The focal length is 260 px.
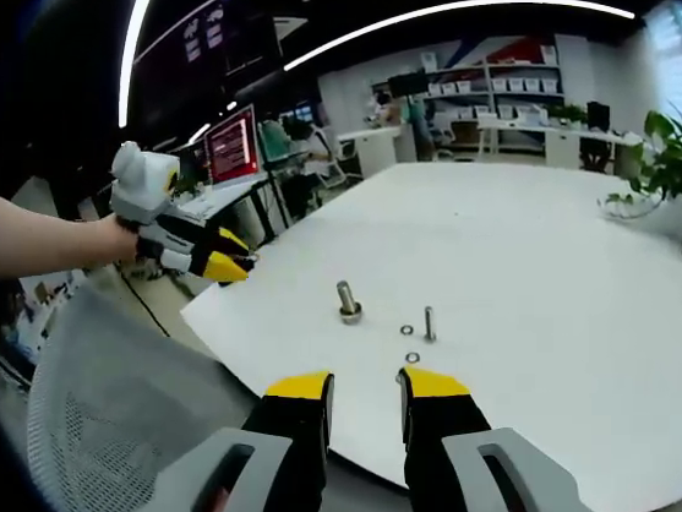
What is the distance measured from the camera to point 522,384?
214mm

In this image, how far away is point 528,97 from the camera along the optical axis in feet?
9.757

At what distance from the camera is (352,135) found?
11.695 ft

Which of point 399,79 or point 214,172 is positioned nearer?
point 214,172

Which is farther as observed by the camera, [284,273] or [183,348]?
[284,273]

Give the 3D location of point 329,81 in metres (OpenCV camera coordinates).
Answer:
(-0.311, -4.011, 5.003)

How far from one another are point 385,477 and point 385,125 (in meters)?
4.520

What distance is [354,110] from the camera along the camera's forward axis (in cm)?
511.8

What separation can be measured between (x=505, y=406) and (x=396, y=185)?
84.8cm

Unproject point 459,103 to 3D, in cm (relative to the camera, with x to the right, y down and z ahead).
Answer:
(220.1, -291.1, 393.1)

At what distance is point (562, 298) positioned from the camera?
0.285 meters

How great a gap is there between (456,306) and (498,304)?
0.067 meters

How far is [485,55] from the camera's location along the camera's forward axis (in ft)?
10.148

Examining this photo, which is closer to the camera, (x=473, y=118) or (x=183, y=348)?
(x=183, y=348)

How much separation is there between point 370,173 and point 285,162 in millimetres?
1781

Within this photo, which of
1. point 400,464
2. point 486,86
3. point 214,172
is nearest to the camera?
point 400,464

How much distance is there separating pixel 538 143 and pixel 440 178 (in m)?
4.046

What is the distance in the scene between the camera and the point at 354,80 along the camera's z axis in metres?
4.782

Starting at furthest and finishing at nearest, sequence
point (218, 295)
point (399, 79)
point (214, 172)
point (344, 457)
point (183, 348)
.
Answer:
point (399, 79) → point (214, 172) → point (218, 295) → point (183, 348) → point (344, 457)

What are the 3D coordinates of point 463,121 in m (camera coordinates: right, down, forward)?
(2.190, -2.462, 3.896)

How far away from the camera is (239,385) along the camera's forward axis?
1.102ft

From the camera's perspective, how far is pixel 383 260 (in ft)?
1.698

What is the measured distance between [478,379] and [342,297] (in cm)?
21.9
